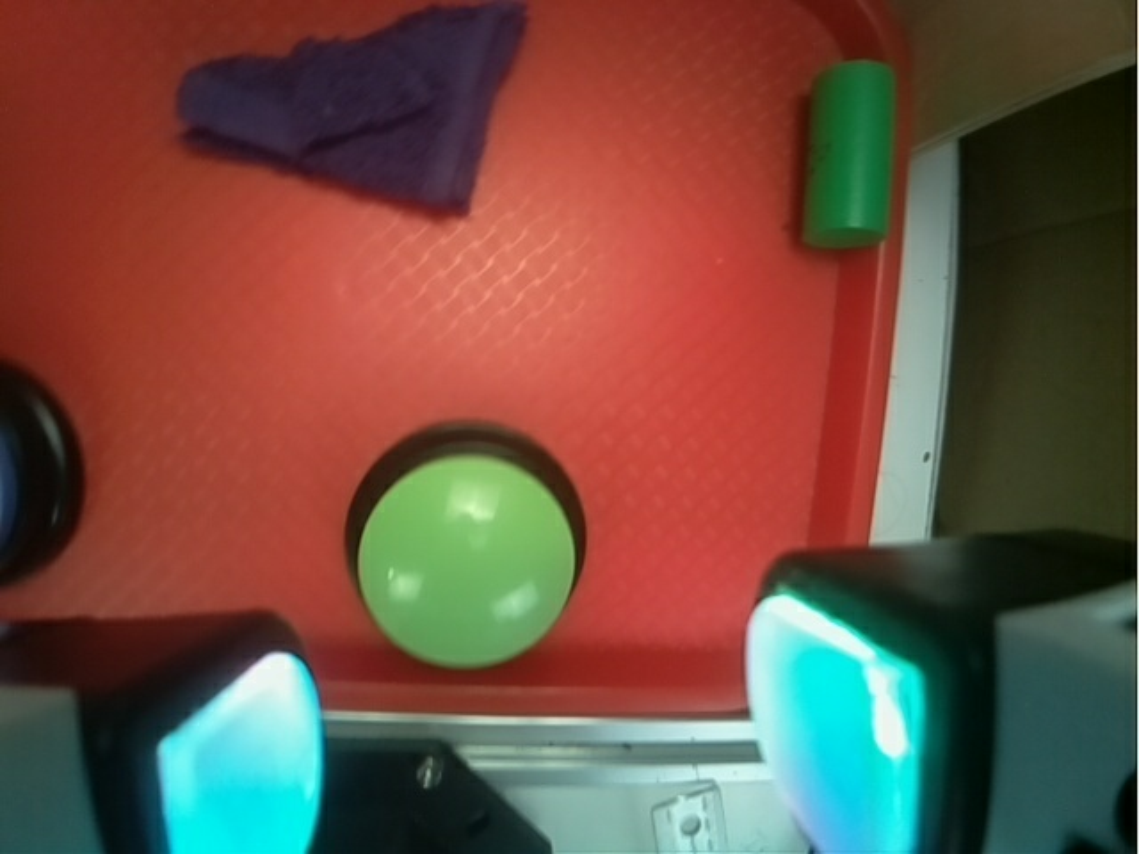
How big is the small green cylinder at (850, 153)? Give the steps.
True size ≈ 7.0 cm
Opposite edges: (845, 247), (856, 61)
Size in pixels = √((856 − 845)² + (247 − 61)²) = 186 px
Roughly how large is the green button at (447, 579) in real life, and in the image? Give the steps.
True size ≈ 7.2 cm
Opposite edges: (390, 637), (544, 484)
Size in pixels = √((544 − 390)² + (637 − 484)²) = 217 px
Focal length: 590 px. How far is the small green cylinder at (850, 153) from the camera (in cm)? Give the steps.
Depth = focal length × true size / size in pixels = 590 × 7.0 / 186 = 22.2 cm
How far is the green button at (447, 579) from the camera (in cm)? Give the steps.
Depth = focal length × true size / size in pixels = 590 × 7.2 / 217 = 19.6 cm
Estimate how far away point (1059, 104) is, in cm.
20.8
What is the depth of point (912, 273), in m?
0.24
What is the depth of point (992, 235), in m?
0.24
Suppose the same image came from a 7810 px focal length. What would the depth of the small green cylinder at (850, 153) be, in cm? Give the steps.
Depth = focal length × true size / size in pixels = 7810 × 7.0 / 186 = 293.9 cm
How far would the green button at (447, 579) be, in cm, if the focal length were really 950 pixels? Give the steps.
Depth = focal length × true size / size in pixels = 950 × 7.2 / 217 = 31.5 cm
